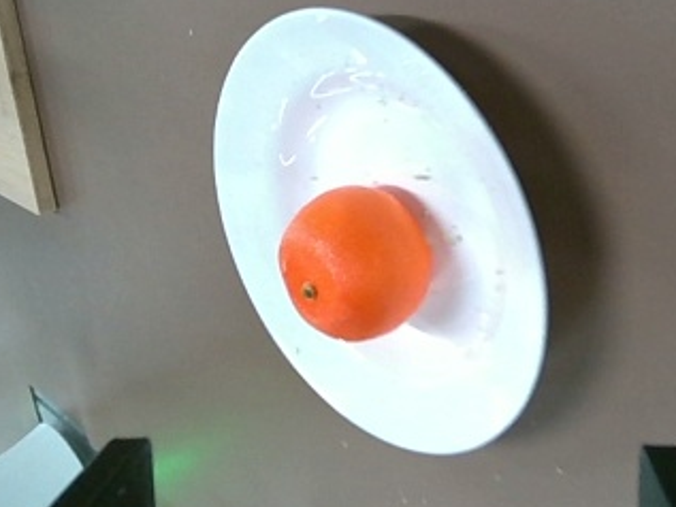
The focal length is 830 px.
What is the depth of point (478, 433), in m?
0.37
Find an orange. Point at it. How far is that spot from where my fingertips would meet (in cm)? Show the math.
Where the fingertips would meet: pixel (403, 463), depth ≈ 16.4 cm
Orange: pixel (357, 263), depth ≈ 36.6 cm
Forward = object depth − fingertip depth = 36.6 − 16.4 = 20.2 cm
Right of the fingertips ≈ -3.4 cm
Down from the fingertips ≈ -1.5 cm
Total distance = √(forward² + right² + down²) = √(20.2² + (-3.4)² + (-1.5)²) = 20.5 cm
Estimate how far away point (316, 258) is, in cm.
37.2
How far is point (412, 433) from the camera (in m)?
0.41
